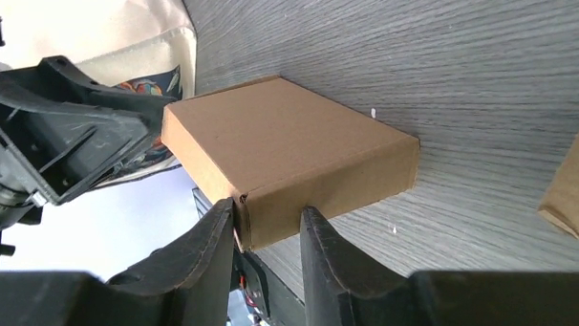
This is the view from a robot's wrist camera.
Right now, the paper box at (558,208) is 9 cm from the gripper tips.
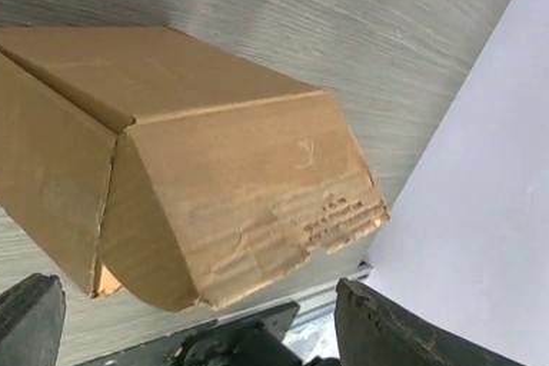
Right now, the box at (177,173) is 4 cm from the gripper tips.
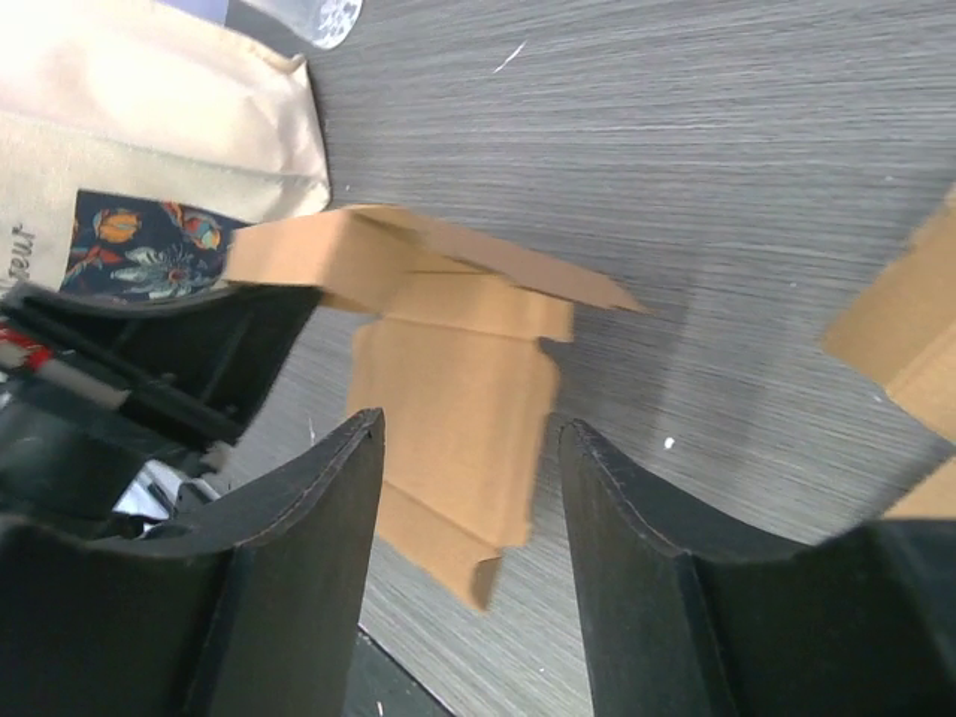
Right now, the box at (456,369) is 10 cm from the gripper tips.
